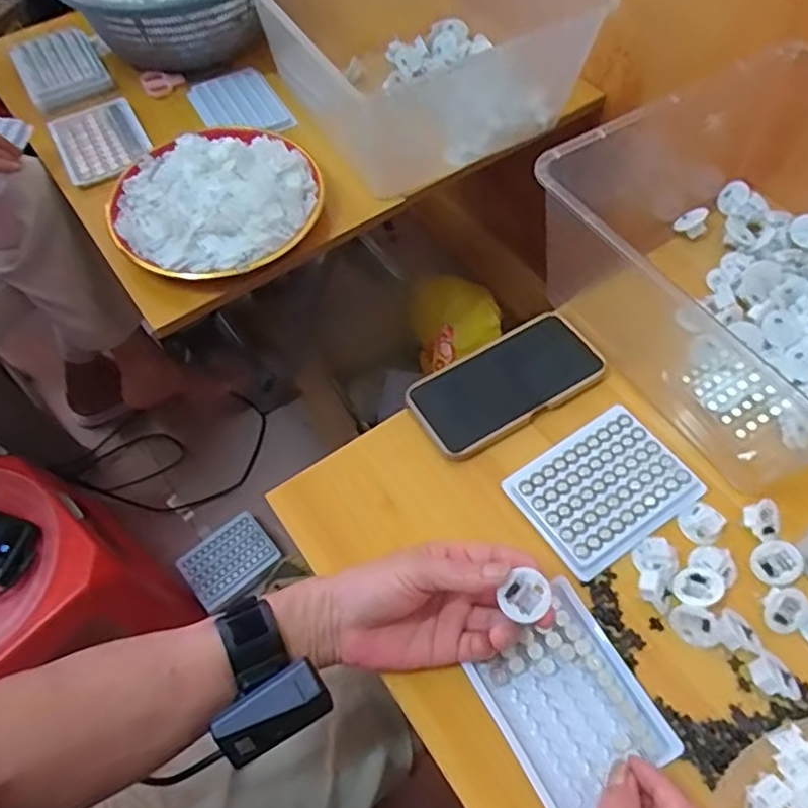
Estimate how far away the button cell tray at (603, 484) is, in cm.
52.7
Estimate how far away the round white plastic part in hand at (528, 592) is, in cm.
42.0
